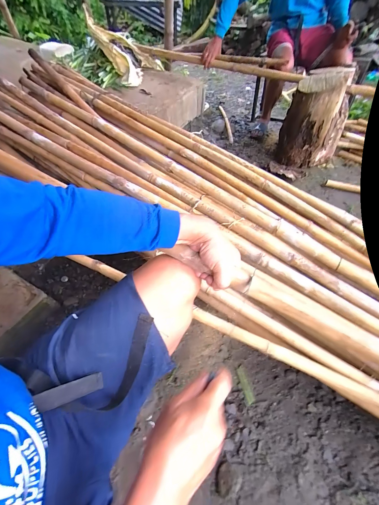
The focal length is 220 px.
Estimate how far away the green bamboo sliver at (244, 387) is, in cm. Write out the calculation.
Edge pixels: (239, 365), (252, 404)
True size: about 12.0 cm
Size in pixels = sqrt((252 - 239)^2 + (404 - 365)^2) = 41 px
Depth = focal length * true size / size in pixels = 220 * 12.0 / 41 = 64.4 cm
